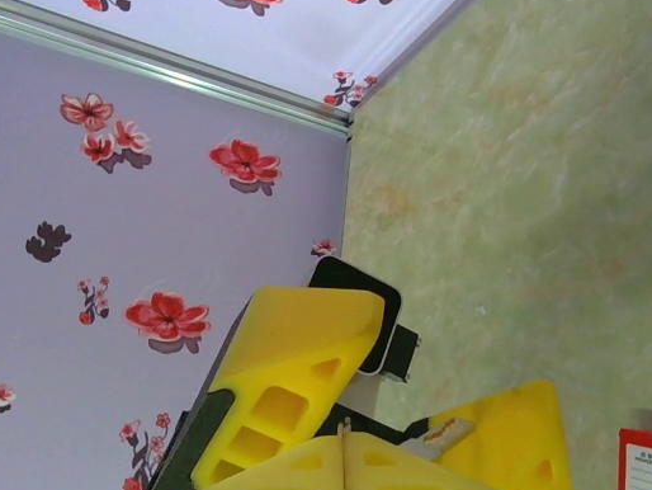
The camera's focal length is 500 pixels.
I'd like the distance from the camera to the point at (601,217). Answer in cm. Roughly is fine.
35cm from the camera.
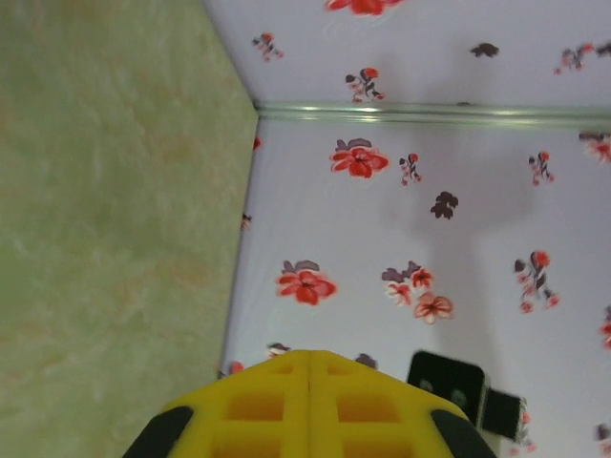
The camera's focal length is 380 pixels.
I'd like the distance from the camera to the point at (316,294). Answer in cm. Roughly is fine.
73cm from the camera.
